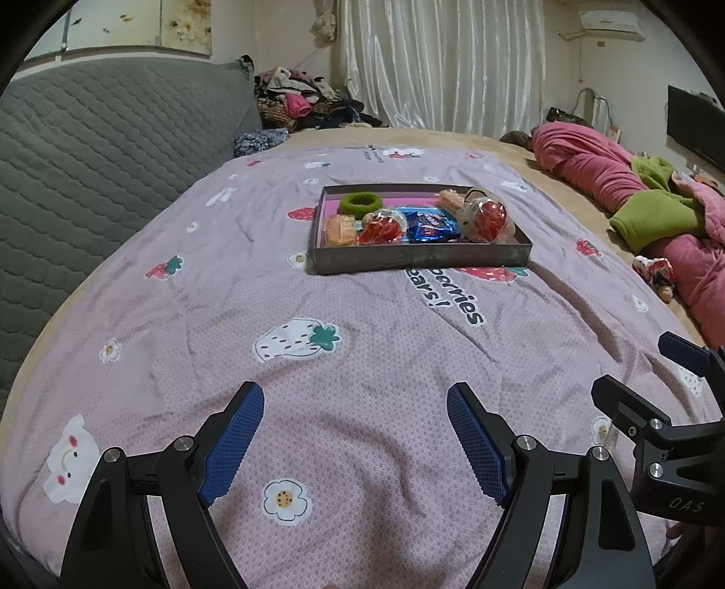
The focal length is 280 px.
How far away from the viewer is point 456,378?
0.21m

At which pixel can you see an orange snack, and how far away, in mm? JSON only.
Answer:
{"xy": [340, 230], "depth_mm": 357}

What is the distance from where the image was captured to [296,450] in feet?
0.57

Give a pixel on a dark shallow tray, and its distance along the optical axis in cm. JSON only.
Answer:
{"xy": [417, 262], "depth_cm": 34.6}

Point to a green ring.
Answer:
[360,203]

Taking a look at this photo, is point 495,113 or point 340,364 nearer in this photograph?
point 340,364

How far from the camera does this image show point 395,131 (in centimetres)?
131.3

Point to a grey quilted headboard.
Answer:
(91,150)

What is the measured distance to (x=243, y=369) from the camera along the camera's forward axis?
0.742ft

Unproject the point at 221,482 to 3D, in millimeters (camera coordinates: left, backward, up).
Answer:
(42, -66, -52)

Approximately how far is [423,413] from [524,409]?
0.269ft

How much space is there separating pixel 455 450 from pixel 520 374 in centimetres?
9.3

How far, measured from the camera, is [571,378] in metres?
0.20

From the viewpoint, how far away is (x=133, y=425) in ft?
0.56

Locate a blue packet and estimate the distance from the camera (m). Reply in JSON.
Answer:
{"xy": [431, 225], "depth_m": 0.372}

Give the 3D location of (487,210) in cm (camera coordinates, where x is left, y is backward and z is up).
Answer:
(-17.0, -32.3, 13.2)

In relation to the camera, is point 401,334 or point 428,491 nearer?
point 428,491

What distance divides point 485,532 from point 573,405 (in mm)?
132

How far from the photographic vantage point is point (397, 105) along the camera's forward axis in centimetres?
201.0

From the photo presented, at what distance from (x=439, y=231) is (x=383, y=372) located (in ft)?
0.77

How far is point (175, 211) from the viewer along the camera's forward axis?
1.673ft

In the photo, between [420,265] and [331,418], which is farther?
[420,265]
